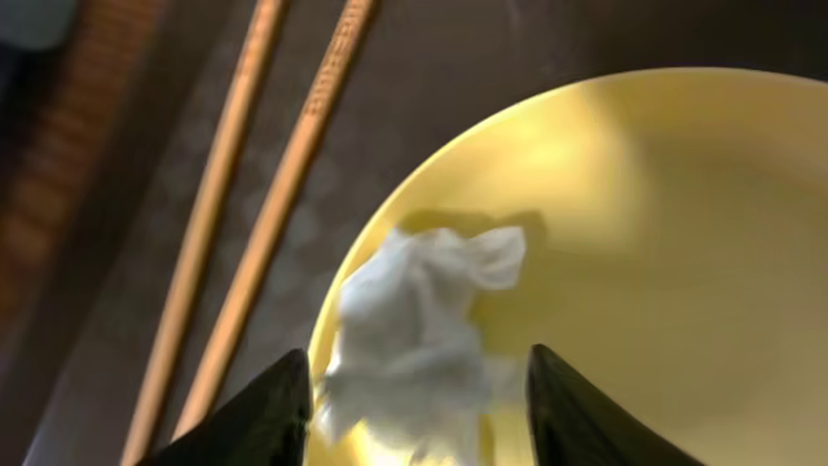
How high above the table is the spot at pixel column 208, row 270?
It's 0.000 m up.
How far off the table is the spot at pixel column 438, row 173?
Its height is 0.018 m.
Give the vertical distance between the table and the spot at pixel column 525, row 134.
It's 0.015 m up.
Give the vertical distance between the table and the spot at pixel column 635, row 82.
It's 0.019 m up.
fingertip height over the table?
I'd estimate 0.033 m.
